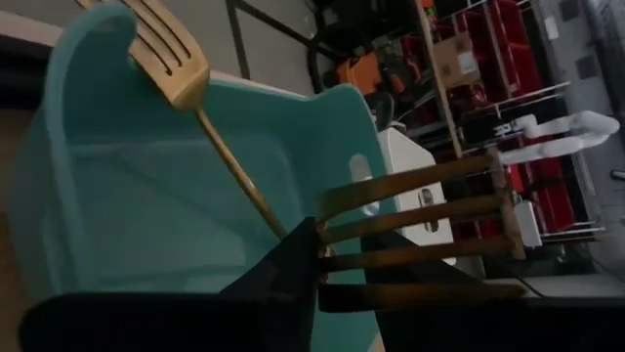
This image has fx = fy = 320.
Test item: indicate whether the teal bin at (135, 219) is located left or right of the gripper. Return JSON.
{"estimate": "left"}
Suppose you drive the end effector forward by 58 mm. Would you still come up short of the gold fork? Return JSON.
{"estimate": false}
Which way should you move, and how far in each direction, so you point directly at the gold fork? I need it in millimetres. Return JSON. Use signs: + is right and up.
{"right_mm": -66, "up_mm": 60}
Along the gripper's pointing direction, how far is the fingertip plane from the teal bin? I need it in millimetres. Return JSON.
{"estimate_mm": 35}
